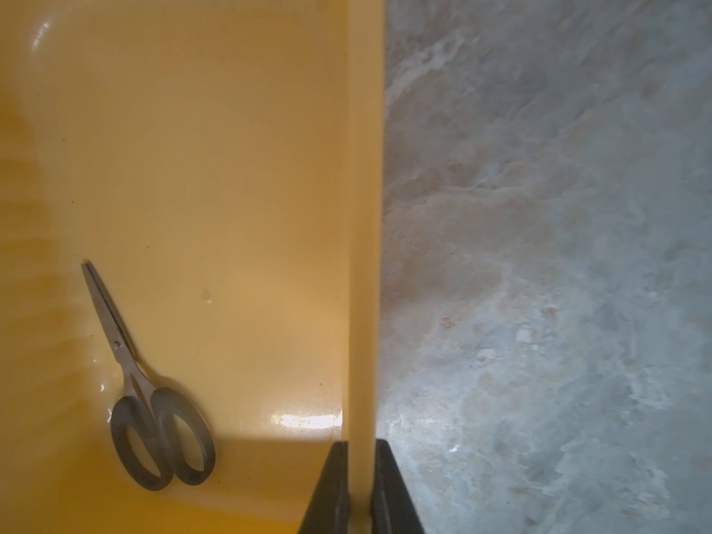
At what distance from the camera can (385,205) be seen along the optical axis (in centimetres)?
12.1

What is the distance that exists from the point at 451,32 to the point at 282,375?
14.3 cm

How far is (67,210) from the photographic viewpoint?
0.144 metres

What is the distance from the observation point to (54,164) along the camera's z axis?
0.141 meters

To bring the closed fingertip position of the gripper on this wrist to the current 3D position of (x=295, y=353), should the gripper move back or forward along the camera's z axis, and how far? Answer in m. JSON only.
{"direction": "forward", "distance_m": 0.044}

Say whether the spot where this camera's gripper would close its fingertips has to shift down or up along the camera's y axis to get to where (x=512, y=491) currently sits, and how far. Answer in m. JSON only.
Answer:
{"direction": "down", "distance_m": 0.043}

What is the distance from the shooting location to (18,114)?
136 mm

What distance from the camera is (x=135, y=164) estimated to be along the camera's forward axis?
5.23 inches

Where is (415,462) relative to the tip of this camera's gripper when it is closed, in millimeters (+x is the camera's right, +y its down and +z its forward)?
(28, 34, 50)

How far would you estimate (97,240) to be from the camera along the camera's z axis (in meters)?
0.144

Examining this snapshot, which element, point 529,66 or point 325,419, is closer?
point 529,66

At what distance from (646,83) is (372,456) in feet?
0.439

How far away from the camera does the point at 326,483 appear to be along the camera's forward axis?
0.072 m

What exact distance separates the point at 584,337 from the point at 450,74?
0.106m

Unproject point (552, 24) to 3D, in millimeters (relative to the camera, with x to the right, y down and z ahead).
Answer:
(63, -72, 100)

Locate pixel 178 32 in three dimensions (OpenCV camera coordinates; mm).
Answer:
(-68, -83, 120)

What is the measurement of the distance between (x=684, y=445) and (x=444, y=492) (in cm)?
10.0

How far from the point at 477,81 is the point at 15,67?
0.188m

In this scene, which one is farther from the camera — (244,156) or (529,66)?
(244,156)

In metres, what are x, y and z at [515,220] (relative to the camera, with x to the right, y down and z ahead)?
(0.060, -0.016, 0.113)

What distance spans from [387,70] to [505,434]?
0.148 m

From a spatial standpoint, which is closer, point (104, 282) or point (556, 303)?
point (556, 303)

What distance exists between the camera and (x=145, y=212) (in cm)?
13.6

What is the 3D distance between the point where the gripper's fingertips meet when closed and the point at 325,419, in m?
0.053

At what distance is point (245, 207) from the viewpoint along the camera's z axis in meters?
0.127
